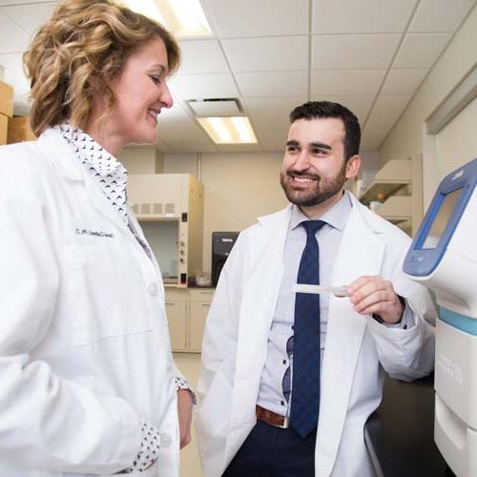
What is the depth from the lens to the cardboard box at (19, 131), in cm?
266.4
